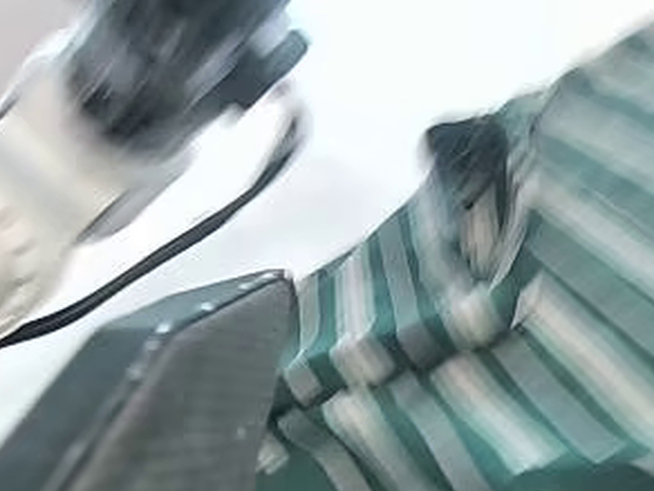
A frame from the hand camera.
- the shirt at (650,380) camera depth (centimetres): 18.6
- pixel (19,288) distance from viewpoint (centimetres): 29.4
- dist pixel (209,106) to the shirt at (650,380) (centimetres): 17.9
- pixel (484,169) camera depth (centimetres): 30.3
